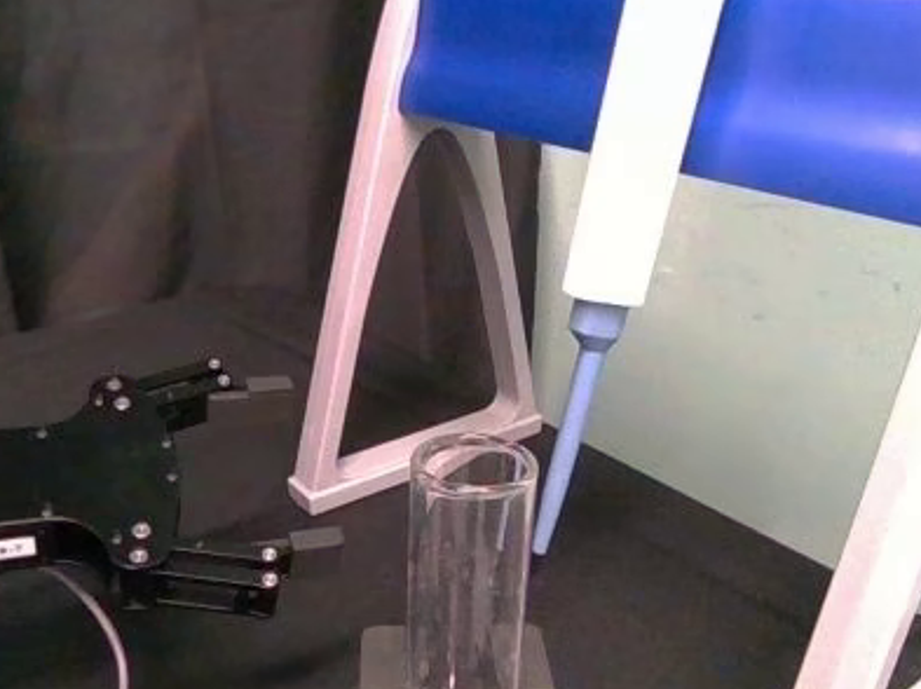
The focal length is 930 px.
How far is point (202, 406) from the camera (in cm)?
36.0
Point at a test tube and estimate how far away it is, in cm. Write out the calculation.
Location: (467, 507)
Endpoints: (409, 636), (521, 639)
Apparent size = sqrt((521 - 409)^2 + (639 - 636)^2) = 112 px
Actual size ≈ 1.7 cm
Depth = focal length * actual size / apparent size = 930 * 1.7 / 112 = 14.1 cm
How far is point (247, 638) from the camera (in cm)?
40.5
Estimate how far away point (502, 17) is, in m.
0.38
